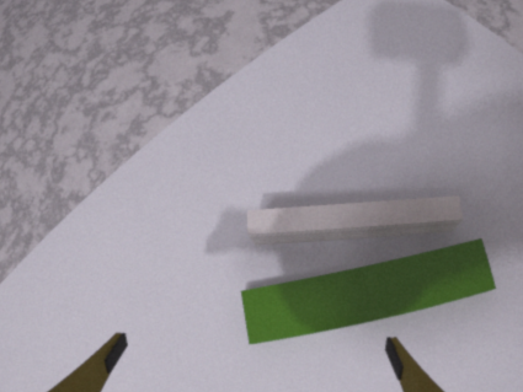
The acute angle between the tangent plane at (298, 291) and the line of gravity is 90°.
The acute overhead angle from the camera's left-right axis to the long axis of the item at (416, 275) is 9°.
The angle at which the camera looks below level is 66°.
